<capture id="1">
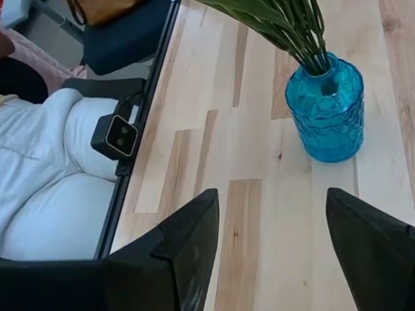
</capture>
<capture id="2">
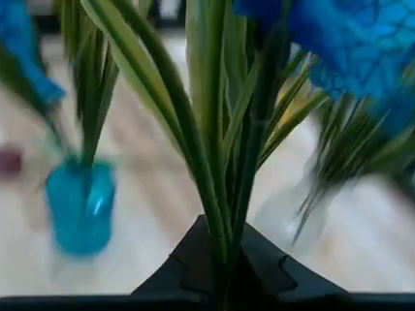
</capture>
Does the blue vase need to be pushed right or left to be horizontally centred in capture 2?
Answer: right
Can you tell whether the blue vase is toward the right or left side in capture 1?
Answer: right
